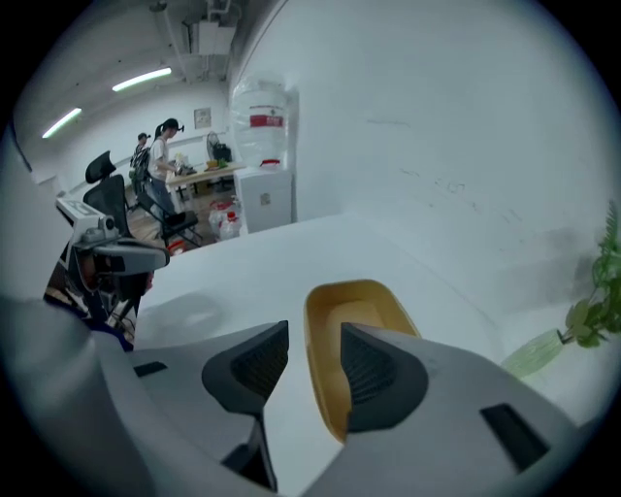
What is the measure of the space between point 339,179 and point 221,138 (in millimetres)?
4496

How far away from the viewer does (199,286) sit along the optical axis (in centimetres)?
22.9

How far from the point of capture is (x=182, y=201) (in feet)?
9.050

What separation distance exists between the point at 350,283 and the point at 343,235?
0.215 meters

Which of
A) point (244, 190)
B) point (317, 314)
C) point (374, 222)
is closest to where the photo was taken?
point (317, 314)

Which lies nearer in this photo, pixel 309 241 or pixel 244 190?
pixel 309 241

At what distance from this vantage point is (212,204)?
1.244m

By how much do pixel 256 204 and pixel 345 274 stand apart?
0.663 meters

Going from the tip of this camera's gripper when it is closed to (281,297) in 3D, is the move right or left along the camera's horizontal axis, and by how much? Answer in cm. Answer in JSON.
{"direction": "left", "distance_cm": 4.4}

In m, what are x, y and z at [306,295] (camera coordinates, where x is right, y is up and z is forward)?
(-0.011, -0.076, 0.241)

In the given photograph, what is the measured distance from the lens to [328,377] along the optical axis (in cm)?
14.4

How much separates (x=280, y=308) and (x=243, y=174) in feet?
2.362

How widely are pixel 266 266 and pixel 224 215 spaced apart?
1135 millimetres

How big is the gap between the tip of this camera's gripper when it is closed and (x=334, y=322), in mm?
113

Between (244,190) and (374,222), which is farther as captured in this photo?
(244,190)

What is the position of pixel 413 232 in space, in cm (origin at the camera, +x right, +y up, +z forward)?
(26.1, 4.7, 33.4)

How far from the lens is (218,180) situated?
11.693ft

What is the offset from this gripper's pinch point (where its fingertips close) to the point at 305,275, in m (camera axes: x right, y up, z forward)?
(-0.008, 0.006, 0.170)

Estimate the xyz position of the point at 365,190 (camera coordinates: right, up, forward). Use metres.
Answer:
(0.165, 0.188, 0.426)

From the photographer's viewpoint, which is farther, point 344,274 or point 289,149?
point 289,149

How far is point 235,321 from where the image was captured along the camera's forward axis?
191 millimetres

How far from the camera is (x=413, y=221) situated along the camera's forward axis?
326 mm

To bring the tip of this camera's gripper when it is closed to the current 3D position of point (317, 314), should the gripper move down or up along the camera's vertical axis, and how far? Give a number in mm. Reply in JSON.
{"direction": "down", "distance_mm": 41}

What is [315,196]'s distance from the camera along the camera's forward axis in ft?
2.168

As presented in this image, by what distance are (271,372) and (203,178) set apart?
6.653 ft

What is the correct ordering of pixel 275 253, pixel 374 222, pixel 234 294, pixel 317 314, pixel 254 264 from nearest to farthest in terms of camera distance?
pixel 317 314
pixel 234 294
pixel 254 264
pixel 275 253
pixel 374 222

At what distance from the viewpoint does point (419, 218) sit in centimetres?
31.0
